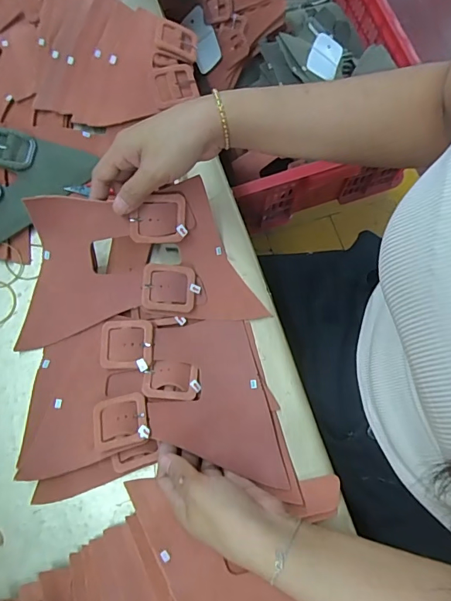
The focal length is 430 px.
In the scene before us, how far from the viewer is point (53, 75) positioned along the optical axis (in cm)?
48.6

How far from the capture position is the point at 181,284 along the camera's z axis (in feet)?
1.402

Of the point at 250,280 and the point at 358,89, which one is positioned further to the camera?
the point at 250,280

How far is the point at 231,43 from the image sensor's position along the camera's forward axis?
2.373ft

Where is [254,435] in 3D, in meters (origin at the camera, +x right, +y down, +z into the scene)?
(0.027, 0.127, 0.405)

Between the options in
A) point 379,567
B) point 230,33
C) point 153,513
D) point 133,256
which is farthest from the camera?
point 230,33

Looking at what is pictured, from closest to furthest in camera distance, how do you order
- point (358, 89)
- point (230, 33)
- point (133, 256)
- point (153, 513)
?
point (358, 89)
point (153, 513)
point (133, 256)
point (230, 33)

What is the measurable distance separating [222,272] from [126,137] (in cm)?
16.3

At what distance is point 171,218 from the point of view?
0.406m

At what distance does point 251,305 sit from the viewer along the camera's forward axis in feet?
1.474

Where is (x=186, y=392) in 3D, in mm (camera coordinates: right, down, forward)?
(-37, 87, 409)

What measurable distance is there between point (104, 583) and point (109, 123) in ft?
1.489

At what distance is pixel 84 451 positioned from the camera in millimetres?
399

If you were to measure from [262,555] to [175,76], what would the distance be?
0.472 metres

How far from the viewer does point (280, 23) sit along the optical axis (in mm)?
722

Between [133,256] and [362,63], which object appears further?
[362,63]

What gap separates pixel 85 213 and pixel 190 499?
0.865ft

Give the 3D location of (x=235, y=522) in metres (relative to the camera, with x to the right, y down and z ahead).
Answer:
(0.007, 0.156, 0.302)

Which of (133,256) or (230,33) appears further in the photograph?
(230,33)

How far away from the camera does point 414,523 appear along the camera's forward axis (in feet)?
1.223

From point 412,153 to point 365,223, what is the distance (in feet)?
3.053

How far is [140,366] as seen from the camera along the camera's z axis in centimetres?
40.7

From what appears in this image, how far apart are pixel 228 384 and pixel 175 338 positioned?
6.8cm
